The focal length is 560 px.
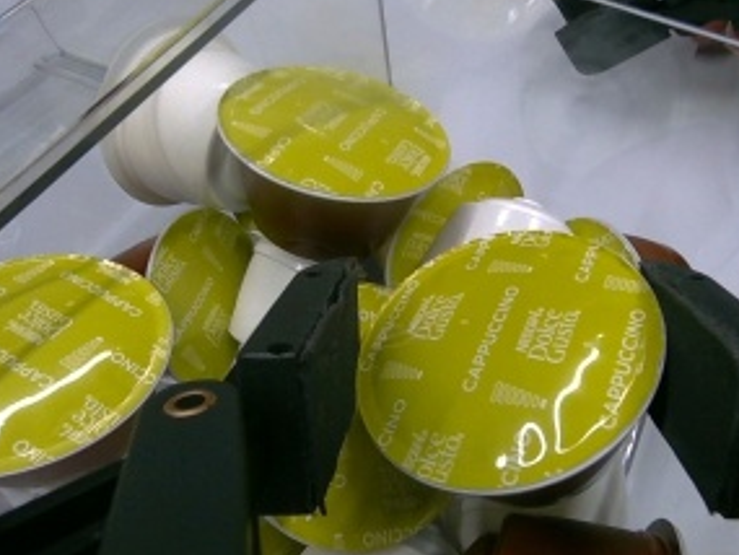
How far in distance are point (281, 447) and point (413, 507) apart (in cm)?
4.8

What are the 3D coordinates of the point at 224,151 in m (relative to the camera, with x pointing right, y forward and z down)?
(-0.036, 0.146, -0.032)

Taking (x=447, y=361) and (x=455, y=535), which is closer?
(x=447, y=361)

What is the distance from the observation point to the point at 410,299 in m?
0.10

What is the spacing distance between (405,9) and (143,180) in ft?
0.29

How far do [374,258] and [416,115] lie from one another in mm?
38

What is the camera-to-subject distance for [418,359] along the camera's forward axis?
0.287 ft

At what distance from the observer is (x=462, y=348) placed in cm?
8.6

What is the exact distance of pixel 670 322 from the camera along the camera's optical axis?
82 millimetres

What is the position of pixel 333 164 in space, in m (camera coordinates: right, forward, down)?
(-0.007, 0.121, -0.024)

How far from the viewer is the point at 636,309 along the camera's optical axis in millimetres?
82

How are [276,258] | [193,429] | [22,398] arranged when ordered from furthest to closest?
[276,258] > [22,398] > [193,429]

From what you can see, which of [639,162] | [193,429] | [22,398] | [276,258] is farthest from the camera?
[639,162]

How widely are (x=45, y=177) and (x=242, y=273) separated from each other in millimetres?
79

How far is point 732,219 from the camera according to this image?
0.625 ft

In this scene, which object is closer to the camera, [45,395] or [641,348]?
[641,348]

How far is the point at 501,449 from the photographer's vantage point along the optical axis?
0.07 metres

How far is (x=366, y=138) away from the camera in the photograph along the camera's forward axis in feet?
0.42

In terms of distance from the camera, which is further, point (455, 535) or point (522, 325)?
point (455, 535)

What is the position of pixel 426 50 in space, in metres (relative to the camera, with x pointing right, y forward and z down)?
(0.019, 0.181, -0.074)

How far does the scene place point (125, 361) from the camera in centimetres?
12.3

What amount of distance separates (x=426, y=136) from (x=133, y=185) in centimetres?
8.0

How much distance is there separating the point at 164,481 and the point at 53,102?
0.27 meters
